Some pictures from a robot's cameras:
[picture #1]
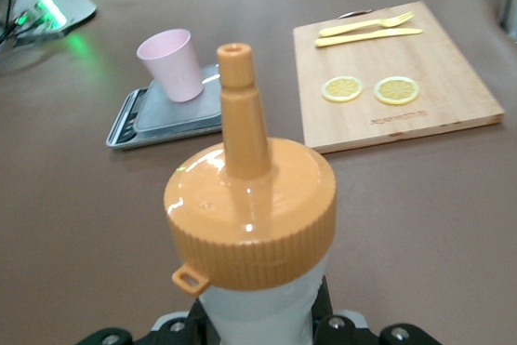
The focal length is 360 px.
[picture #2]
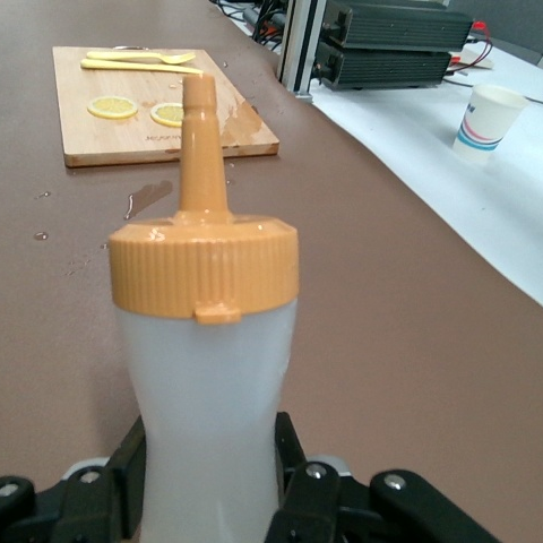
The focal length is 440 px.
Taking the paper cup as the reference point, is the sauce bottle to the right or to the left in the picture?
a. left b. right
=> a. left
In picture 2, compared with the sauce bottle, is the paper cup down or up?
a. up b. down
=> a. up
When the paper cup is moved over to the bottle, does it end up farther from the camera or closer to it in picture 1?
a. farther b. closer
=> b. closer
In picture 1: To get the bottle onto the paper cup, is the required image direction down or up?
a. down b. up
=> b. up
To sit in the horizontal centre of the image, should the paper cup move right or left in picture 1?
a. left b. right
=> b. right
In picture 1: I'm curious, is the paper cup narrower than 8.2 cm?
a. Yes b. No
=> a. Yes
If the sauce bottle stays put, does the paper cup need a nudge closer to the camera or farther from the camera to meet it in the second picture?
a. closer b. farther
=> a. closer
